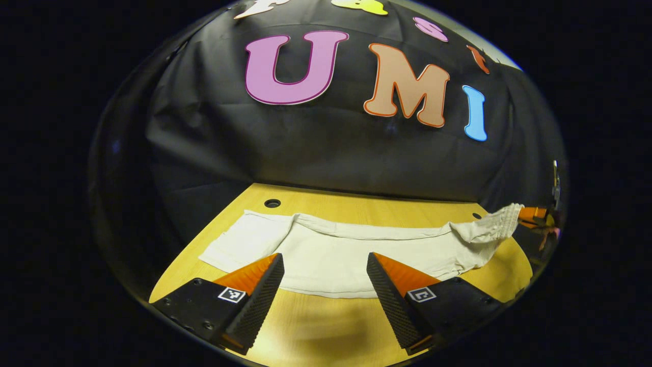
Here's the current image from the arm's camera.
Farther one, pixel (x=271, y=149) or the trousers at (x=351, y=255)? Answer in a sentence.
Of pixel (x=271, y=149) and the trousers at (x=351, y=255), the one with the larger depth is pixel (x=271, y=149).

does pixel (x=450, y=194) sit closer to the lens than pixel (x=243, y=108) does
nope

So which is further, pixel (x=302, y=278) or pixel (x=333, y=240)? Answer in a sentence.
Between pixel (x=302, y=278) and pixel (x=333, y=240), the more distant from the lens is pixel (x=333, y=240).

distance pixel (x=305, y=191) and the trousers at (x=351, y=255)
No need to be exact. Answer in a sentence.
The direct distance between pixel (x=305, y=191) and the trousers at (x=351, y=255) works out to 0.32 metres.

